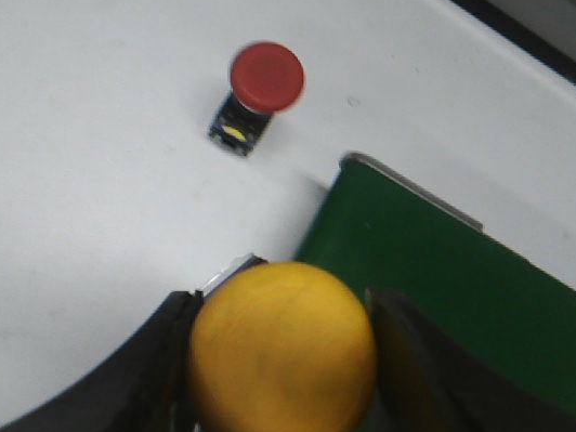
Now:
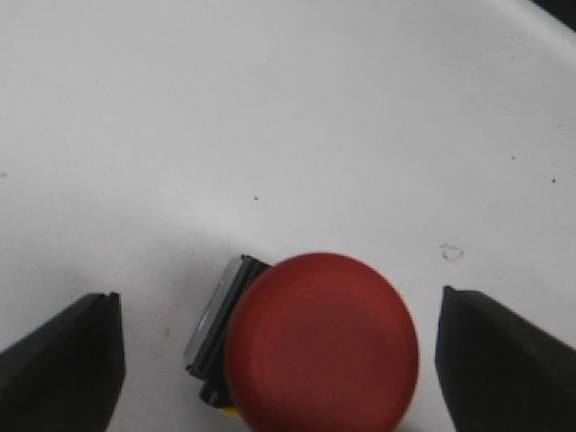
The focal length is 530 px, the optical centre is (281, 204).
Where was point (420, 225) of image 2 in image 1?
[333, 83]
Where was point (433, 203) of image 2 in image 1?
[341, 72]
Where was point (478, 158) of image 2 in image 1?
[369, 50]
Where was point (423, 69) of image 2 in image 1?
[338, 1]
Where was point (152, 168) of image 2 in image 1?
[186, 42]
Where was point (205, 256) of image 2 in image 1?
[214, 87]
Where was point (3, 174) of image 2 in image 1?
[113, 39]
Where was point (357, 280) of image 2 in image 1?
[276, 47]
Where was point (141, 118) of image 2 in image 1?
[181, 17]
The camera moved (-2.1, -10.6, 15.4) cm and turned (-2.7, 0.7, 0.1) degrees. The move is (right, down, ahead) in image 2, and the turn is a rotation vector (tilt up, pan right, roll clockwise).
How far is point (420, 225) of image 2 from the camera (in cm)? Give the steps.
Match in image 1: (333, 83)
Lens distortion: small
Without the rotation = (333, 83) rotated by (2.7, -0.7, -0.1) degrees = (327, 56)
Parallax in y = 56 − 225 = -169 px
Pixels from centre = 56 − 204 = -148 px
Depth = (focal length × move down − pixels from centre × move ahead) ÷ parallax = (530 × (-10.6) − (-148) × 15.4) ÷ (-169) = (-5618 − (-2279.2)) ÷ (-169) = -3338.8 ÷ (-169) = 19.8 cm
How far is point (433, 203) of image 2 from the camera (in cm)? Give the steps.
Match in image 1: (341, 72)
Lens distortion: small
Without the rotation = (341, 72) rotated by (2.7, -0.7, -0.1) degrees = (335, 45)
Parallax in y = 45 − 203 = -158 px
Pixels from centre = 45 − 204 = -159 px
Depth = (focal length × move down − pixels from centre × move ahead) ÷ parallax = (530 × (-10.6) − (-159) × 15.4) ÷ (-158) = (-5618 − (-2448.6)) ÷ (-158) = -3169.4 ÷ (-158) = 20.1 cm
